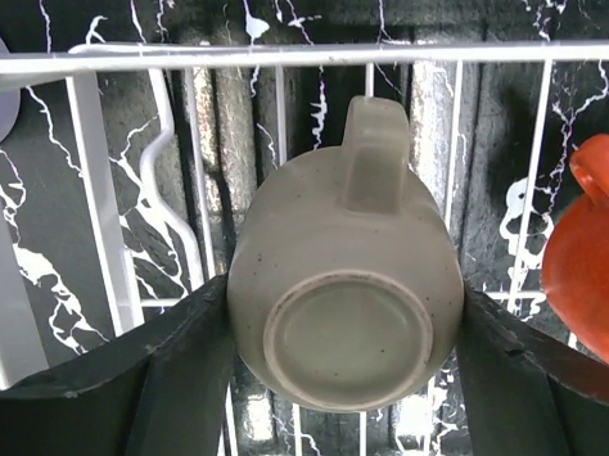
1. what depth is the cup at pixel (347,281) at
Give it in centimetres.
11.2 cm
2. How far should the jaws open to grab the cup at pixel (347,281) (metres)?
0.058 m
